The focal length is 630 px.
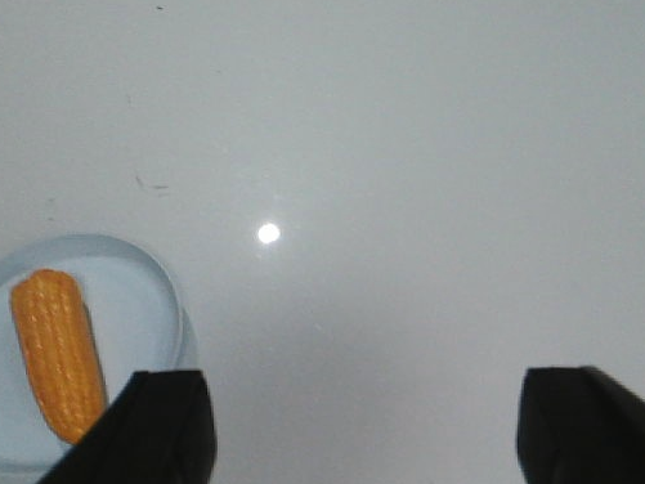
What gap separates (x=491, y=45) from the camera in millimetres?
580

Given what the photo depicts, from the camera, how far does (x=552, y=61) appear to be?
0.57 m

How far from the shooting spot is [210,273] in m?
0.50

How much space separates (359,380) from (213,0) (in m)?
0.41

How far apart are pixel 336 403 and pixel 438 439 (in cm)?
7.3

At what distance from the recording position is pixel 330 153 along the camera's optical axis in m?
0.54

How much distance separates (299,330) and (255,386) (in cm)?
5.1

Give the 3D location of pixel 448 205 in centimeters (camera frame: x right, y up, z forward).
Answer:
(10.2, 3.0, 50.7)

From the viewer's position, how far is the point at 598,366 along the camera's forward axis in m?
0.43

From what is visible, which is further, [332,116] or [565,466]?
[332,116]

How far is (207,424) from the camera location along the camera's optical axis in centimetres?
11.0

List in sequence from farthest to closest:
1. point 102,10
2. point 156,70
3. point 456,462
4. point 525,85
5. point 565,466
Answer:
point 102,10, point 156,70, point 525,85, point 456,462, point 565,466

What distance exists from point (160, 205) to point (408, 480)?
29.0cm

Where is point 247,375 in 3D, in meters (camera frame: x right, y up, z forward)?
(-0.053, -0.095, 0.457)

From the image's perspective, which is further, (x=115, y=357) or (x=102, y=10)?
(x=102, y=10)

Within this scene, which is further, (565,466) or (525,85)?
(525,85)

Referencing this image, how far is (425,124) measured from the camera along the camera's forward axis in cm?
54.6

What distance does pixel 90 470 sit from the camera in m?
0.09

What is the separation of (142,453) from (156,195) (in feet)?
1.52

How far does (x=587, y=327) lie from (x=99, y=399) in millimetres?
343

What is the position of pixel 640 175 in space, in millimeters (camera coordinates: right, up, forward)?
(256, 53, 504)

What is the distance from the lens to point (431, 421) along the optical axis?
0.43m

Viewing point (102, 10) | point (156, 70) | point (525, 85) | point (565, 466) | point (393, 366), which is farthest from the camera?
point (102, 10)
